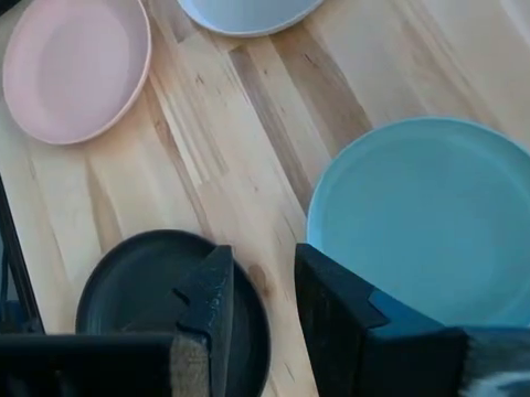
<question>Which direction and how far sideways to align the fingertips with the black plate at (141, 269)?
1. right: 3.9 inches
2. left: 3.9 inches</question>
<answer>2.</answer>
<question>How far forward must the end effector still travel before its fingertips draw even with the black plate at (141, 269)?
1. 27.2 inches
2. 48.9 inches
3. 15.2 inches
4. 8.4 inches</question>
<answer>4.</answer>
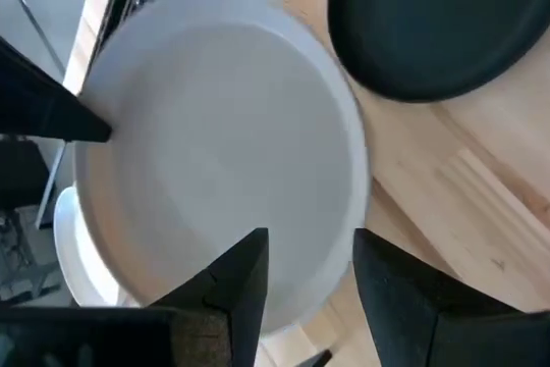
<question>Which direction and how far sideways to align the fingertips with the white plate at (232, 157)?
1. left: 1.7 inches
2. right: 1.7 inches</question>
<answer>1.</answer>
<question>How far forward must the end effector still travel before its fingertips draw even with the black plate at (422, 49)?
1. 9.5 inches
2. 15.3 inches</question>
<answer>1.</answer>
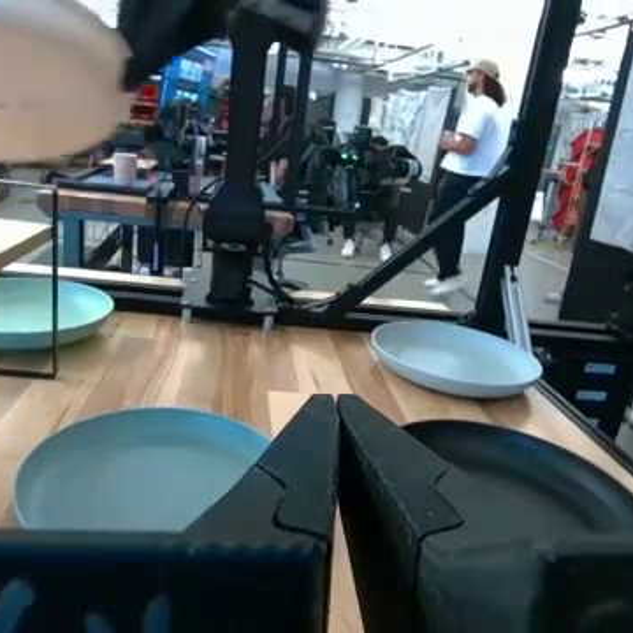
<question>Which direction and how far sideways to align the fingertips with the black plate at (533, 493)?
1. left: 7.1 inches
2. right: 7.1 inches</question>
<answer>2.</answer>
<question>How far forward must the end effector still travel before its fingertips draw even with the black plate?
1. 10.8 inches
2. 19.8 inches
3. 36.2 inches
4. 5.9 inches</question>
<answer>1.</answer>
